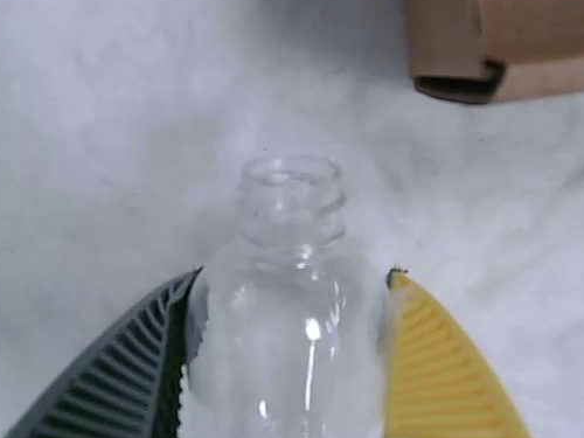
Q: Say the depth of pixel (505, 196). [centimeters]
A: The camera is 14.5 cm from pixel (505, 196).
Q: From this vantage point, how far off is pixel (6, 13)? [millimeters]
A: Roughly 139 mm.
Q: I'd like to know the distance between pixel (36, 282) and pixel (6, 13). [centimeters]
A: Roughly 7.6 cm.
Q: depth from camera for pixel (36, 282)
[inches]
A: It's about 6.1 in away.
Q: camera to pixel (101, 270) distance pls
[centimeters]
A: 15.3 cm, roughly.
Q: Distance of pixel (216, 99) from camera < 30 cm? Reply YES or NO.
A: YES
